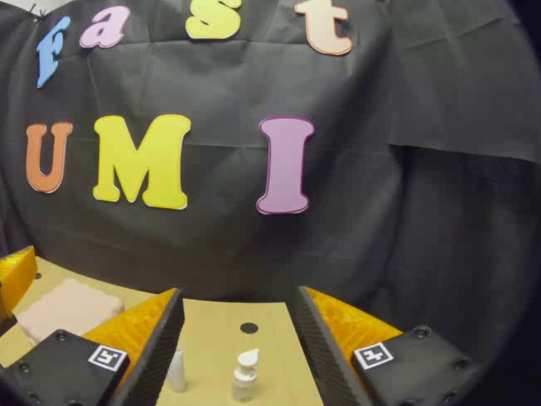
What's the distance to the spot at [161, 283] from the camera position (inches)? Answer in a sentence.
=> Looking through the camera, the spot at [161, 283] is about 34.3 in away.
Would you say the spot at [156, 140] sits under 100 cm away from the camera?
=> yep
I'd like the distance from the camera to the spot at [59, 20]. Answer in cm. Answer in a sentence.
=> The spot at [59, 20] is at a depth of 67.5 cm.
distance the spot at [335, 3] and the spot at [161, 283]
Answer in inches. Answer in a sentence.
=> The 3D distance between the spot at [335, 3] and the spot at [161, 283] comes to 53.9 in.
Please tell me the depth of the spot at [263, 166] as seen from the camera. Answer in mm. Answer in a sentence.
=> In camera coordinates, the spot at [263, 166] has a depth of 815 mm.
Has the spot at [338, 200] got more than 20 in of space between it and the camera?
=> yep
